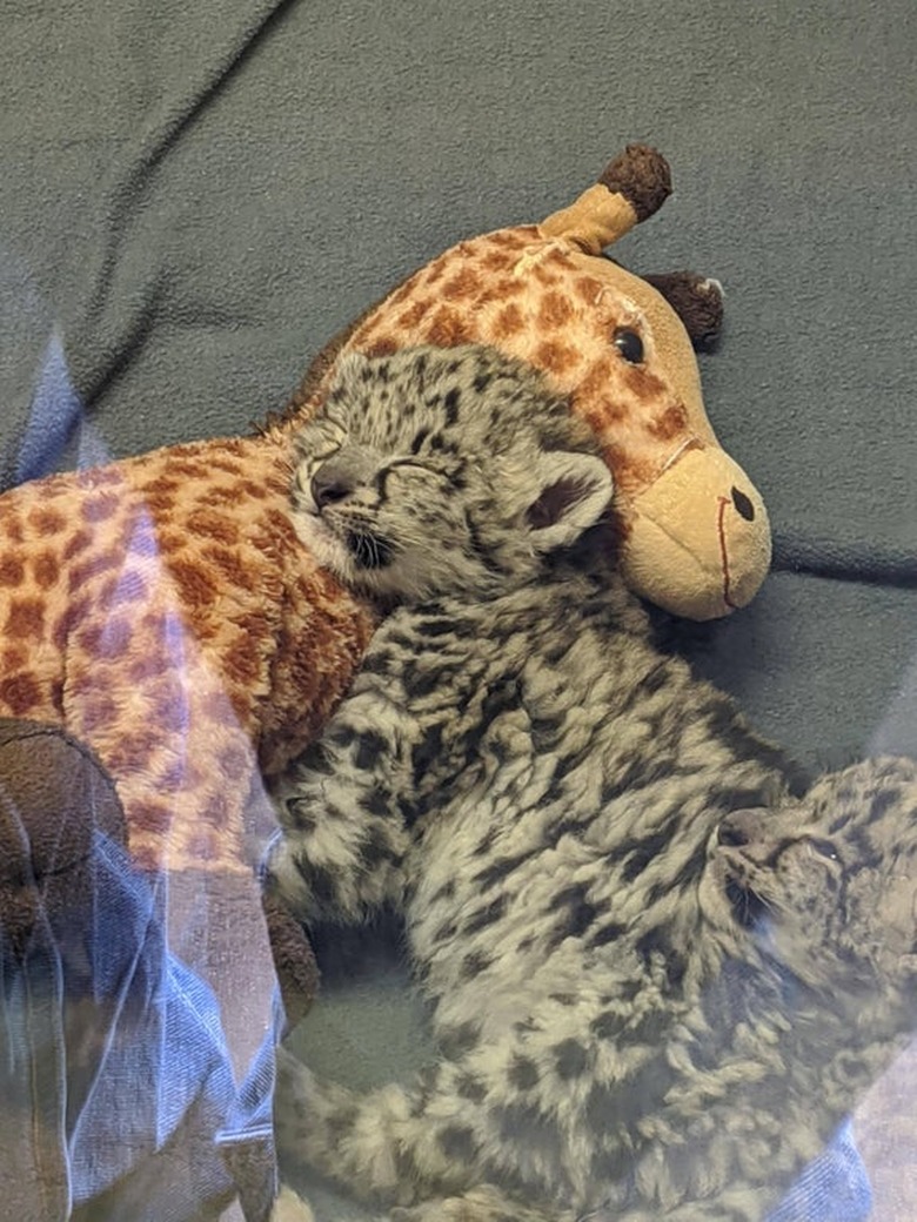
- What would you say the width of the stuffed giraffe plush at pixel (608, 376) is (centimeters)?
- 16.6cm
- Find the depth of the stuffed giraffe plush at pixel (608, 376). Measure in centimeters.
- 86.1cm
